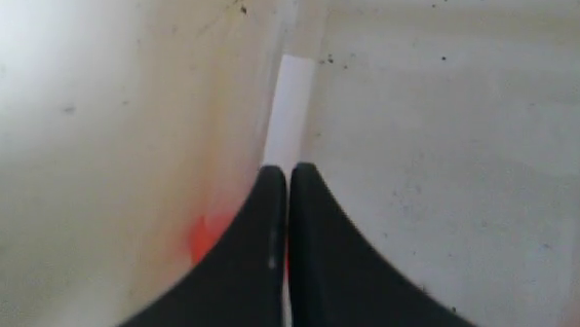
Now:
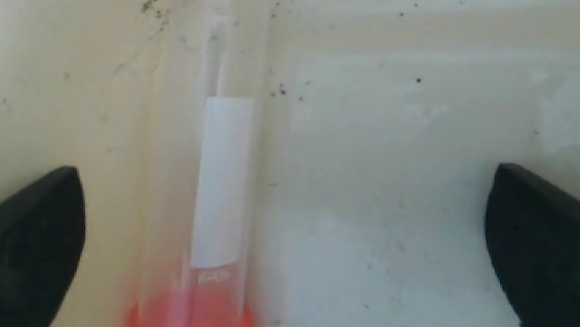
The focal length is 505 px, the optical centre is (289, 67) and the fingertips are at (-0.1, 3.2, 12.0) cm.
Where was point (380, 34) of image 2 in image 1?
[414, 20]
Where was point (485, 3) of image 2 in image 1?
[501, 1]
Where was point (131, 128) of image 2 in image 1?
[208, 78]
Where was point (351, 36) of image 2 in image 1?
[391, 19]
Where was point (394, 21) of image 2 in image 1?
[427, 10]
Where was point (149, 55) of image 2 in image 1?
[225, 21]
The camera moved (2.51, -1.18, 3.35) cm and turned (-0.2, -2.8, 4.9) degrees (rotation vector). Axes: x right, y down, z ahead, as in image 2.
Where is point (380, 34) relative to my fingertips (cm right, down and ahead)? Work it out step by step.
Same point in image 1: (414, 20)
Lens distortion: small
With the camera's turn undone = (414, 20) rotated by (0.2, 2.8, -4.9) degrees = (436, 6)
Disparity in x = 436 − 380 = 56 px
Pixels from centre = 436 − 289 = 147 px
Depth = (focal length × move right − pixels from centre × move ahead) ÷ disparity = (505 × 2.51 − 147 × 3.35) ÷ 56 = (1267.55 − 492.45) ÷ 56 = 775.1 ÷ 56 = 13.8 cm
Right of the camera = (x − centre x) × depth ÷ focal length = (380 − 289) × 13.8 ÷ 505 = 2.5 cm
Down from the camera = (y − centre y) × depth ÷ focal length = (34 − 67) × 13.8 ÷ 505 = -0.9 cm
Offset = (right, down, depth) − fingertips = (2.5, -0.9, 13.8) − (-0.1, 3.2, 12.0) = (2.6, -4.1, 1.8) cm
Between the fingers? no
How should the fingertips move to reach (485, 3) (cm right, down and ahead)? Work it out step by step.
Same point in image 1: (501, 1)
Lens distortion: small
With the camera's turn undone = (501, 1) rotated by (0.2, 2.8, -4.9) degrees = (524, -22)
Disparity in x = 524 − 485 = 39 px
Pixels from centre = 524 − 289 = 235 px
Depth = (focal length × move right − pixels from centre × move ahead) ÷ disparity = (505 × 2.51 − 235 × 3.35) ÷ 39 = (1267.55 − 787.25) ÷ 39 = 480.3 ÷ 39 = 12.3 cm
Right of the camera = (x − centre x) × depth ÷ focal length = (485 − 289) × 12.3 ÷ 505 = 4.8 cm
Down from the camera = (y − centre y) × depth ÷ focal length = (3 − 67) × 12.3 ÷ 505 = -1.6 cm
Offset = (right, down, depth) − fingertips = (4.8, -1.6, 12.3) − (-0.1, 3.2, 12.0) = (4.9, -4.8, 0.3) cm
Between the fingers? no
